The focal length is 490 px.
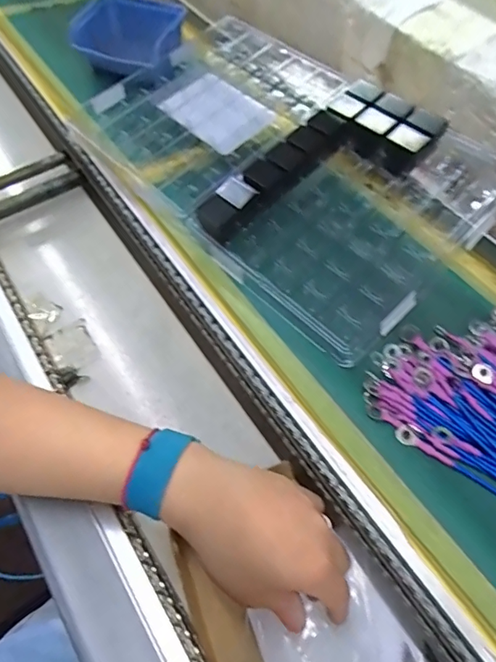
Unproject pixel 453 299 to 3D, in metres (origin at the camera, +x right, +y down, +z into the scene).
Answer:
(0.151, -0.023, 0.360)

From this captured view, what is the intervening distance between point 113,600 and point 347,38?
568 mm

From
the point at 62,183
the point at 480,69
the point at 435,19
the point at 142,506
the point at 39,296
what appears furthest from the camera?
the point at 62,183

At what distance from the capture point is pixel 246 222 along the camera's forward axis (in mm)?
385

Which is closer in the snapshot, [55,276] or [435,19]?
[435,19]

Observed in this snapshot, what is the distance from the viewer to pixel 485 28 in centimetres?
44.9

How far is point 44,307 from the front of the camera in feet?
1.699

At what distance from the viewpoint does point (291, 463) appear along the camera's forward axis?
0.388 metres

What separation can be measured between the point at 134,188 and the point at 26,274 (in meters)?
0.190

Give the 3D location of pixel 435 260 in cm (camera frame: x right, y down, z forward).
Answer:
(13.9, -5.2, 36.1)

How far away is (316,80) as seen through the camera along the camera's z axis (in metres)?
0.467

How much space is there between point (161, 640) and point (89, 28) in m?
0.587

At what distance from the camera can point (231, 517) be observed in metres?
0.260

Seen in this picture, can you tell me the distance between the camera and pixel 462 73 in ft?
1.405

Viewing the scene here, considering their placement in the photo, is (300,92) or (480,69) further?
(300,92)

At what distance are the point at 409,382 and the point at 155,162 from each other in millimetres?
296

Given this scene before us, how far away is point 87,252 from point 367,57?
1.219 ft

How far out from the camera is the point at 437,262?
1.182ft

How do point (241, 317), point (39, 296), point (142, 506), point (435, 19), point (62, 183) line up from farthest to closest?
point (62, 183), point (39, 296), point (435, 19), point (241, 317), point (142, 506)

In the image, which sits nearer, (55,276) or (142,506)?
(142,506)

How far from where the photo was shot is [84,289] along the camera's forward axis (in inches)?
21.21

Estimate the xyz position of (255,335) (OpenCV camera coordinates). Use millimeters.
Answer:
(6, 3, 356)

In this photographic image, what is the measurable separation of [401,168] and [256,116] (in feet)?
0.462
